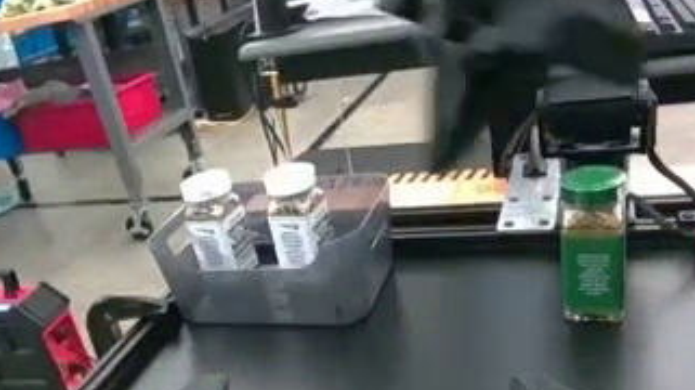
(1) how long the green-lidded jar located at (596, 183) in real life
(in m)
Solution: Approximately 0.111 metres.
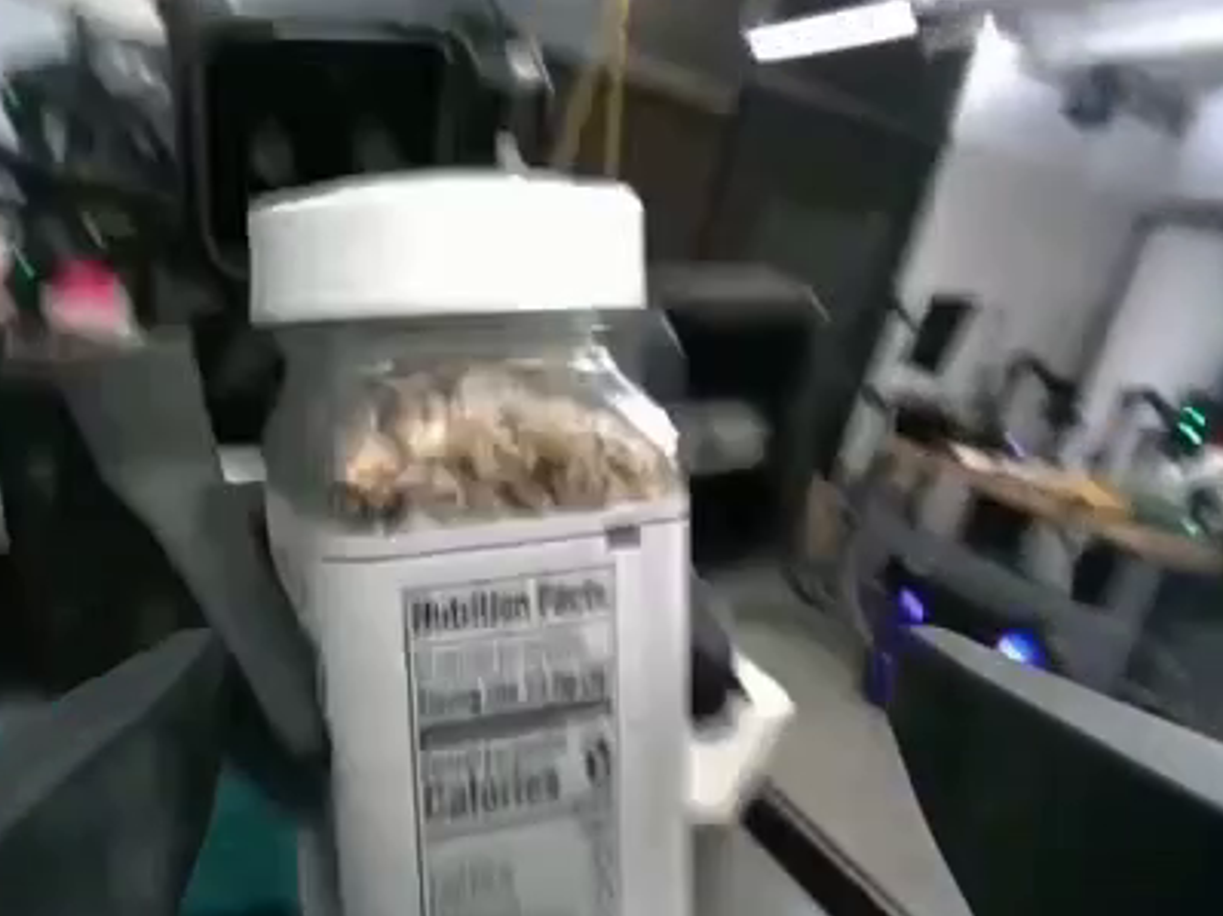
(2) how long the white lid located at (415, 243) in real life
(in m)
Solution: Approximately 0.042 metres.
